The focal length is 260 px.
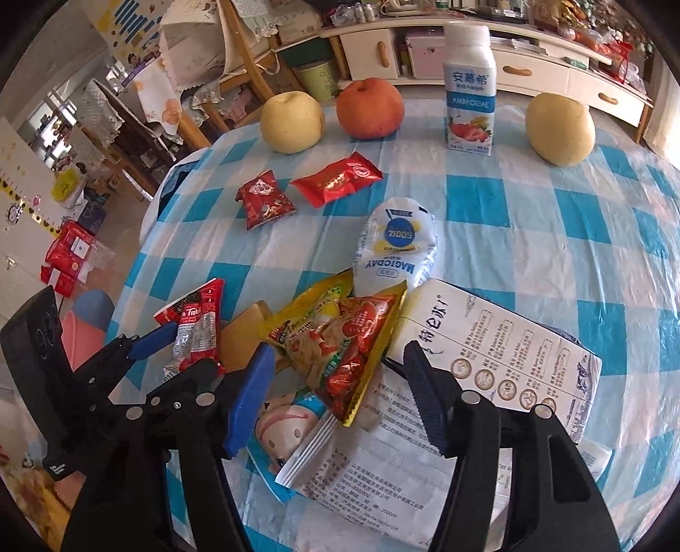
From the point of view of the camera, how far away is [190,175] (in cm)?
37.0

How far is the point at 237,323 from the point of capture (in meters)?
0.200

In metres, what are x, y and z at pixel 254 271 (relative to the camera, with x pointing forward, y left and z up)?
(0.231, 0.080, 0.009)

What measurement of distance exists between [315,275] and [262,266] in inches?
2.19

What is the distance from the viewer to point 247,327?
0.196 metres

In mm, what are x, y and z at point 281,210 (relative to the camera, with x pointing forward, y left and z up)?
(246, 59, 69)

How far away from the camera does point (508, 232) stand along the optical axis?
0.571 feet

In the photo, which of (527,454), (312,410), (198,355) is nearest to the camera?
(527,454)

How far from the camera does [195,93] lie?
99.8 cm

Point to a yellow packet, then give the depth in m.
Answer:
(340, 344), 0.132 m

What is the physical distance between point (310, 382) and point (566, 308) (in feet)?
0.593

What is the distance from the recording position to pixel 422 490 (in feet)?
0.322

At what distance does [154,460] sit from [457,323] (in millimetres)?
147

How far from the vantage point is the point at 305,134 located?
0.863 ft

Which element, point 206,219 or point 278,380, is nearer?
point 278,380

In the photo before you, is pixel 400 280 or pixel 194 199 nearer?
pixel 400 280

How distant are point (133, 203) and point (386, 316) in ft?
8.389

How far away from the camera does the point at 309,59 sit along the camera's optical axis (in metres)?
1.040
